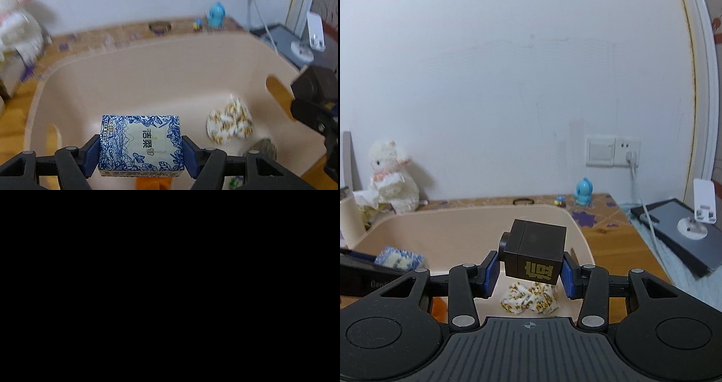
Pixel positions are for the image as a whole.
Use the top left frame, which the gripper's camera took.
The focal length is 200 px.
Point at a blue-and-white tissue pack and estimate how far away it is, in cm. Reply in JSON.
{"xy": [141, 144], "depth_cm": 13.7}
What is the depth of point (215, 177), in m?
0.072
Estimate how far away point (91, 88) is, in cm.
25.9
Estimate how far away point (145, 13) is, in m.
0.551
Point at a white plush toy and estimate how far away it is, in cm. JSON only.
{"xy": [8, 24], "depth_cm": 35.2}
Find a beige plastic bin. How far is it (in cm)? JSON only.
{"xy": [77, 77], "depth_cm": 24.1}
